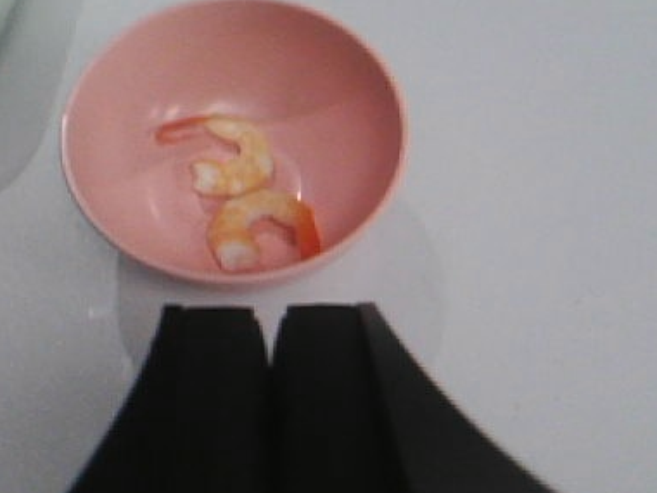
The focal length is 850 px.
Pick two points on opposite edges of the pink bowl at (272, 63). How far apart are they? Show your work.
True size ≈ 13.2 cm
Edges: (63, 140), (405, 140)
Size in pixels = 405 − 63 = 342 px
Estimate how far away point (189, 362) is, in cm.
10.3
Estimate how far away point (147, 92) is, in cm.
37.4
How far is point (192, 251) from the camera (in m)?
0.355
